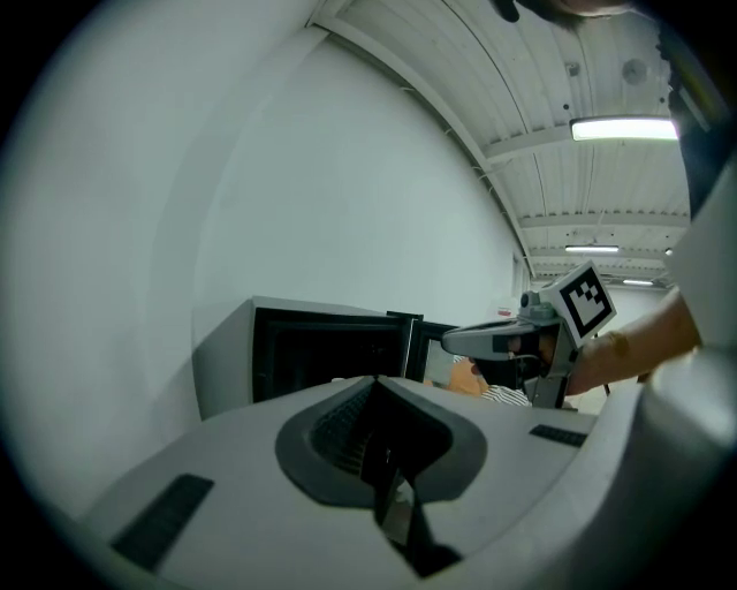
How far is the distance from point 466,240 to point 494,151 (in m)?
1.137

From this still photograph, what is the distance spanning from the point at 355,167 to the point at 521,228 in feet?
11.622

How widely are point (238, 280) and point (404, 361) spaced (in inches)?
22.59

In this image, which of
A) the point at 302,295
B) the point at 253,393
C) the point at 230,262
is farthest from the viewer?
the point at 302,295

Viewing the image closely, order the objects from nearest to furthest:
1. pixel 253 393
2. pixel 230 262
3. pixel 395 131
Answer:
pixel 253 393
pixel 230 262
pixel 395 131

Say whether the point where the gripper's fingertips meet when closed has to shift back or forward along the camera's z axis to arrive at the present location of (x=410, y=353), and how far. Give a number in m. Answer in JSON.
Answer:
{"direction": "forward", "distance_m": 0.323}

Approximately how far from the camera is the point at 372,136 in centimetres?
76.4

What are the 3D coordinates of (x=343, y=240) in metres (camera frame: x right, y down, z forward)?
(-0.128, -0.226, 0.719)

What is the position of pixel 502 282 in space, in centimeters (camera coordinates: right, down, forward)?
(204.5, -16.2, 239.2)

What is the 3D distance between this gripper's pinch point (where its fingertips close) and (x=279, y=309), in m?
0.225

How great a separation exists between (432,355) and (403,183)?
95.2 centimetres

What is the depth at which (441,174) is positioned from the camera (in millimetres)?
1181

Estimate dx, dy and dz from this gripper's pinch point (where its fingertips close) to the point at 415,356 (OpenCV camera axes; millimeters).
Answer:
(99, 111, 317)

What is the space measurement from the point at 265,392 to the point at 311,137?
900 mm

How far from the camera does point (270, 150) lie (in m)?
0.483

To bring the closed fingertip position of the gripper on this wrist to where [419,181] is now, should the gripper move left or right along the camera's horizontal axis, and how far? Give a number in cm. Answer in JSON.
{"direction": "right", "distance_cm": 29.6}

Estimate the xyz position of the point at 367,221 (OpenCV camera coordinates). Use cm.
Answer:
(-2.7, -33.8, 78.7)

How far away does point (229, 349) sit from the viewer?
47.0 cm

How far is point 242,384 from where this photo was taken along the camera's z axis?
492mm

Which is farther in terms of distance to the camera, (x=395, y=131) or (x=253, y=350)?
(x=395, y=131)

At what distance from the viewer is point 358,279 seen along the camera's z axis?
77.8 centimetres

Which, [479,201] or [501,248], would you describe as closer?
[479,201]

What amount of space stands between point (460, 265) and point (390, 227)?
0.834 metres

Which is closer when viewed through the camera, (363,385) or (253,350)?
(363,385)

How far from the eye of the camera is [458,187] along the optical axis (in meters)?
1.375

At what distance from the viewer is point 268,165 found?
493 millimetres

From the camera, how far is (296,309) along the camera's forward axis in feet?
0.977
